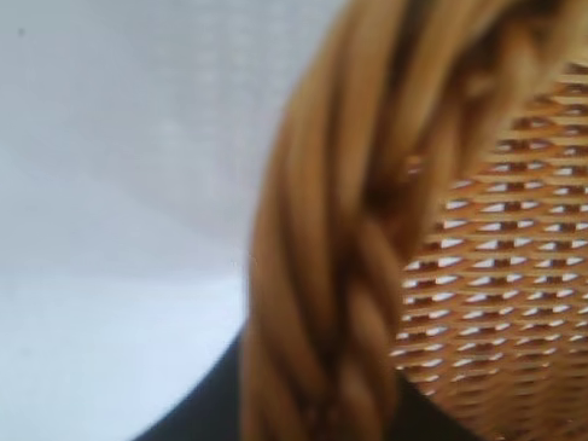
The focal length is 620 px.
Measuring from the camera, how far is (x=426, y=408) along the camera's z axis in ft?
0.275

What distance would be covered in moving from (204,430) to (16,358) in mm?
160

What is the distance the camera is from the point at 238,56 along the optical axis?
0.691 feet

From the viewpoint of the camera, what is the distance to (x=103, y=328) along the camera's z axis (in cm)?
22.2

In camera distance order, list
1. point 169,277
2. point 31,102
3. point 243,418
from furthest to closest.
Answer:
point 169,277, point 31,102, point 243,418

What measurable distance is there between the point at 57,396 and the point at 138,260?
56 mm

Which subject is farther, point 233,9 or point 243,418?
point 233,9

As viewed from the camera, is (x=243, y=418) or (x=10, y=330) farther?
(x=10, y=330)

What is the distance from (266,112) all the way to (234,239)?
0.048m

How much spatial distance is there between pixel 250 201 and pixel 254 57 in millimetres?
51

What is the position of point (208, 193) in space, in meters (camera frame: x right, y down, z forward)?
(-0.030, -0.009, 0.223)

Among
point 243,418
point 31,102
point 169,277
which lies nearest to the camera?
point 243,418

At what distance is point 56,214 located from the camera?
0.204 meters

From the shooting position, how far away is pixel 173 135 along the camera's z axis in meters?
0.211

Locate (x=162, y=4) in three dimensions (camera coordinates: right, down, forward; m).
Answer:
(-0.041, -0.067, 0.196)

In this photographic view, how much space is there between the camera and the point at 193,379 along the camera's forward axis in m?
0.244

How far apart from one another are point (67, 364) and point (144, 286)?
0.037 m

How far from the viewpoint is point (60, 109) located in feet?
0.637

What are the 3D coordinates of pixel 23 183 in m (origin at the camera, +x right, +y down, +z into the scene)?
(-0.084, -0.012, 0.197)

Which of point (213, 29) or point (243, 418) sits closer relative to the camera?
point (243, 418)

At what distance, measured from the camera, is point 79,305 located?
0.709ft

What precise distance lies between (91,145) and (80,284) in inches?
1.89

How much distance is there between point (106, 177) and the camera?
0.207m
